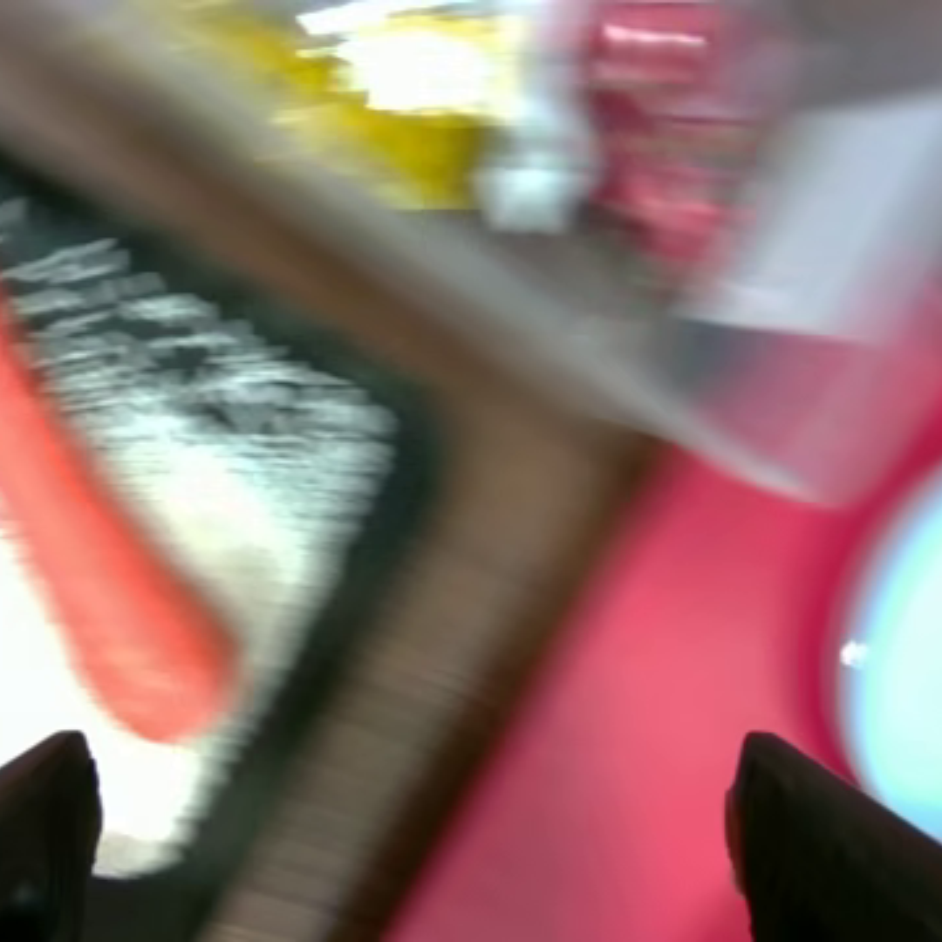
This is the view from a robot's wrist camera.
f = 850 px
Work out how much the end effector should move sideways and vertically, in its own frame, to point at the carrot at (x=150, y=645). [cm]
It's 6.9 cm left and 6.3 cm down in the gripper's frame.
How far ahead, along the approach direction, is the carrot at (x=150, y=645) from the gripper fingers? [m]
0.105 m along the approach axis.
